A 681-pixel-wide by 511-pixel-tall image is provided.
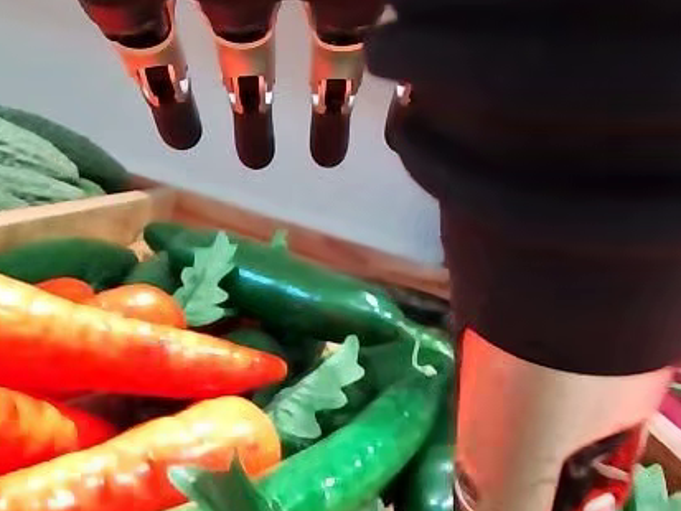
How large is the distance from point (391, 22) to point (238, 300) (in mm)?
204

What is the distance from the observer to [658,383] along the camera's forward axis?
74 millimetres

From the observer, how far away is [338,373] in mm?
211

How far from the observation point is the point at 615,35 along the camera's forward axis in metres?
0.05

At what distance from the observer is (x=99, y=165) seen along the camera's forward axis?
46.4 centimetres

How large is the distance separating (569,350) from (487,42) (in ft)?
0.13

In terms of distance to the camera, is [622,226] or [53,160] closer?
[622,226]

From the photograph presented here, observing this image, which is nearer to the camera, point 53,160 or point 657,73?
point 657,73

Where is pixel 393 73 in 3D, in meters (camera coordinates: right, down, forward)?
(0.007, -0.023, 0.065)

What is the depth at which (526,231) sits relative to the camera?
6.1 cm

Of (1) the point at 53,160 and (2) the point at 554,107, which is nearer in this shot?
(2) the point at 554,107

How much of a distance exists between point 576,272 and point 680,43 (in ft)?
0.09

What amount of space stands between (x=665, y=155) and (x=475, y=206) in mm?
19

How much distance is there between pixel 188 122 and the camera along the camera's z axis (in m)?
0.18

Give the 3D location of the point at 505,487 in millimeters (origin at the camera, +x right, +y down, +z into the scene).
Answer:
(27, 38, 83)

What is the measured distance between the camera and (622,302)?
0.212ft

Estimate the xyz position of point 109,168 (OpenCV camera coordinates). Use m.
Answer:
(-0.224, -0.083, 0.472)

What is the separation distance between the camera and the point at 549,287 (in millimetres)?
66

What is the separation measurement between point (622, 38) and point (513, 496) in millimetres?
69

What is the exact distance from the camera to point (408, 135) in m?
0.07

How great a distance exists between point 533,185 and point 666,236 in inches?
0.60
